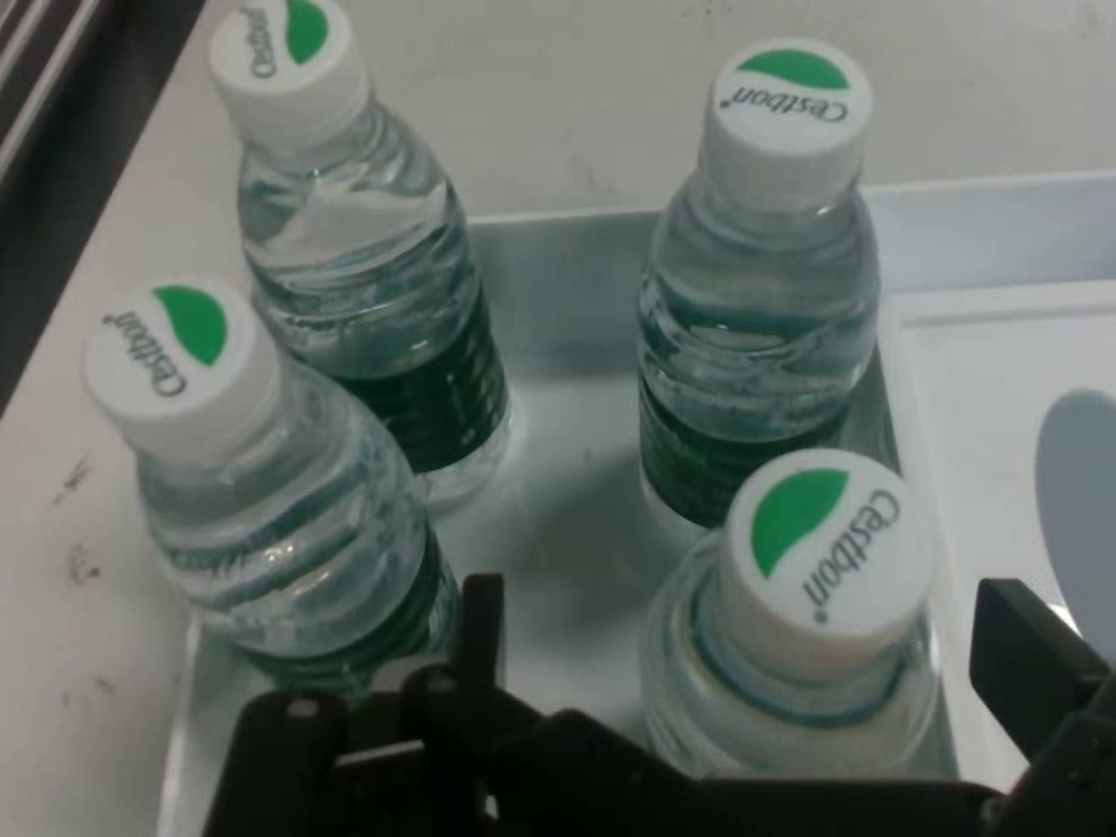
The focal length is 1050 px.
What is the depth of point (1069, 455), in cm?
28.5
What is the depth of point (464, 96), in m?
0.473
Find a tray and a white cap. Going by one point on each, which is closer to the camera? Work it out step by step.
Tray: at (564, 523), depth ≈ 36.5 cm
White cap: at (789, 108), depth ≈ 20.3 cm
Compare the depths: 20.3 < 36.5
Closer: white cap
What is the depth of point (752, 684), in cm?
17.5
